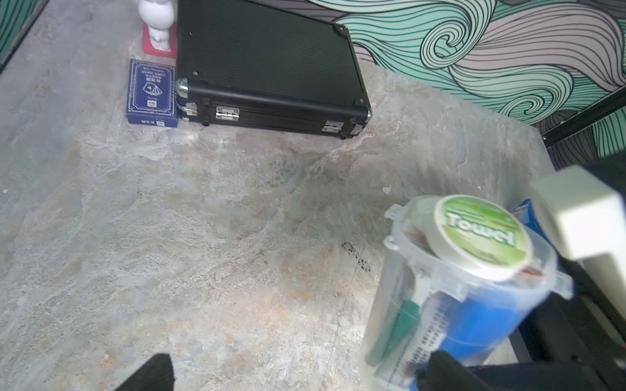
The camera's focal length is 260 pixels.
The estimated depth of the point at (160, 4) from the camera is 35 centimeters.
The depth of the point at (597, 38) is 60 centimeters.
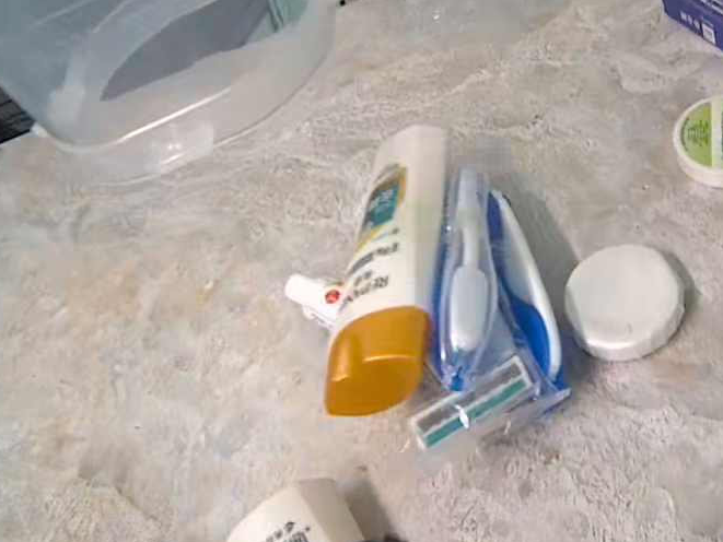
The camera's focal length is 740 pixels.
The estimated depth of the point at (708, 310) from the camera is 26 centimeters.
The depth of the point at (563, 528) is 24 centimeters.
